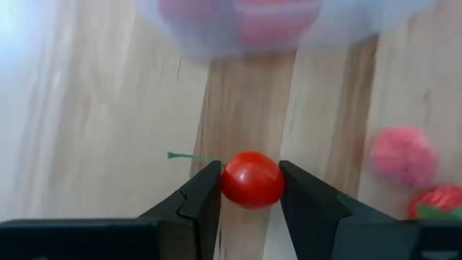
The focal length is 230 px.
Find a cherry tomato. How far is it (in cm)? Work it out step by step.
Location: (253, 178)
Endpoints: (226, 167), (282, 195)
Span in pixels = √((282 − 226)² + (195 − 167)²) = 63 px
Physical span ≈ 2.5 cm
Depth = focal length × physical span ÷ span in pixels = 230 × 2.5 ÷ 63 = 9.1 cm
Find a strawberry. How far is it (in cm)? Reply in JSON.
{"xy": [437, 205], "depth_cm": 10.0}
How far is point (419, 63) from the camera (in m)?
0.125
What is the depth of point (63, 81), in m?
0.118
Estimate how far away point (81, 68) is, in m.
0.119
